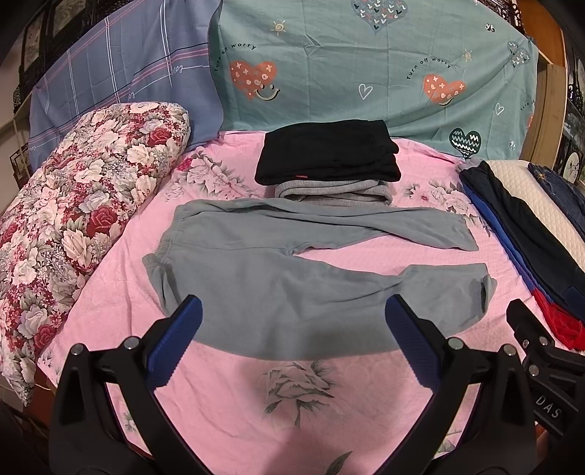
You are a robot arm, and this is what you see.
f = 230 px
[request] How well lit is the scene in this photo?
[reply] The scene is brightly and evenly lit.
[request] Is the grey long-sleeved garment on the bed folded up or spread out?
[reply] Spread out
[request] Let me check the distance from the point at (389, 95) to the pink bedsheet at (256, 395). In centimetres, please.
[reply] 75.9 cm
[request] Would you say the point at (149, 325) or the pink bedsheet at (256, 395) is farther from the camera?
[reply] The point at (149, 325)
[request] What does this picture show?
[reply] A robot gripper reaches over a bed with a pink floral sheet, where a grey long-sleeved garment is spread out near other folded clothes.
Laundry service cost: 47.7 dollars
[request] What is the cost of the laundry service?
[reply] The laundry service costs 47.7 dollars.
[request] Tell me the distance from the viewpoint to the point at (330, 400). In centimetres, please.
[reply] 18.7 cm
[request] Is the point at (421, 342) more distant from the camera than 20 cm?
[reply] No
